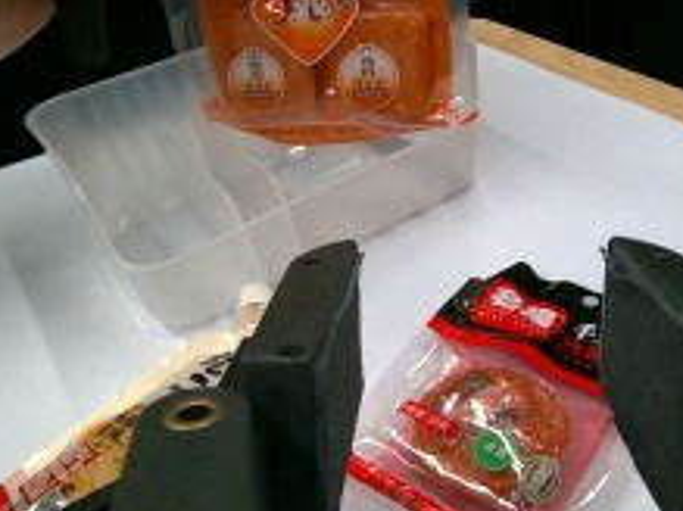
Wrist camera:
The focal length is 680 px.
Estimate the distance between the camera and the orange bag @ (332, 14).
A: 63.8 cm B: 37.0 cm C: 21.4 cm
B

From the camera, how far is the spot at pixel (116, 300)?
A: 40.2 cm B: 10.5 cm C: 20.5 cm
A

If I'm looking through this camera, how far away is the spot at pixel (441, 235)?
A: 39.6 cm B: 27.4 cm C: 18.9 cm D: 57.3 cm
A

The spot at pixel (537, 372) is how far from the camera?
A: 129.0 cm B: 28.1 cm C: 276.4 cm D: 60.2 cm
B

Guess how far the spot at pixel (232, 144) is from the lens.
A: 41.9 cm B: 91.2 cm
A

